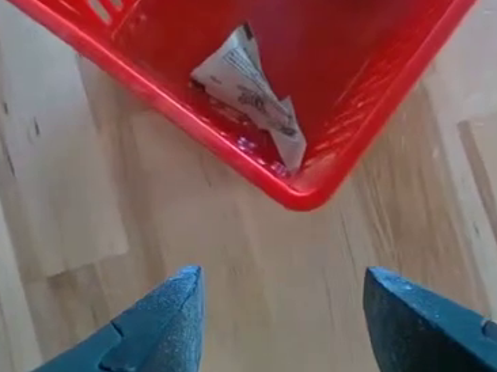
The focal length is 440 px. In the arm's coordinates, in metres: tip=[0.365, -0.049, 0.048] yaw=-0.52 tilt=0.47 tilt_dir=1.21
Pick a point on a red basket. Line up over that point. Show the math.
Red basket: at (145, 15)
Where the gripper would land: (288, 274)
Gap right in the image ≈ -0.055 m
Gap up in the image ≈ 0.099 m
Image right, in the arm's axes = (cos(yaw), sin(yaw)) = (cos(-0.52), sin(-0.52)) = (0.868, -0.497)
Image up, in the arm's axes = (-sin(yaw), cos(yaw)) = (0.497, 0.868)
Move = gap right × image right + gap up × image up = -0.055 × (0.868, -0.497) + 0.099 × (0.497, 0.868) = (0.001, 0.113) m
Target = tip + move = (0.365, -0.049) + (0.001, 0.113) = (0.366, 0.064) m
Distance to move = √(0.001² + 0.113²) = 0.113 m
Lined up before moving (within 0.02 m)? 0.113 ≥ 0.02, so no
